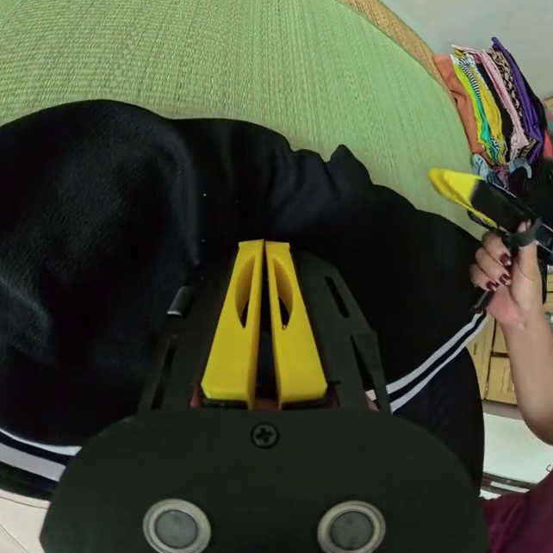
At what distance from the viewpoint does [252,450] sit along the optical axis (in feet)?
0.157

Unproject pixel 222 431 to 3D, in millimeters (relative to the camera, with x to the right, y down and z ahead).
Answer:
(-12, 37, 51)

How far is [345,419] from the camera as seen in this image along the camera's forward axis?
2.11 inches

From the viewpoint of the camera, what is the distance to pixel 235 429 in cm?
5.1

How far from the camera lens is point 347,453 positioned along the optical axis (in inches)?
1.87

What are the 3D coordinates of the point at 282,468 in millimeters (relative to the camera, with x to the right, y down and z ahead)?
(2, 43, 45)

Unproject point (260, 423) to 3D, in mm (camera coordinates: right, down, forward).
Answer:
(-3, 36, 53)

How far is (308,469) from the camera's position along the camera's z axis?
0.045m

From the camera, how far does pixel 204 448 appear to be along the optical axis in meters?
0.047

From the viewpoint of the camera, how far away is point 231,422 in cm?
5.3

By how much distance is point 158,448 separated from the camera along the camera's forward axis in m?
0.046

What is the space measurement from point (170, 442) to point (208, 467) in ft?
0.036

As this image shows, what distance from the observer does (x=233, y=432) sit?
0.051 m
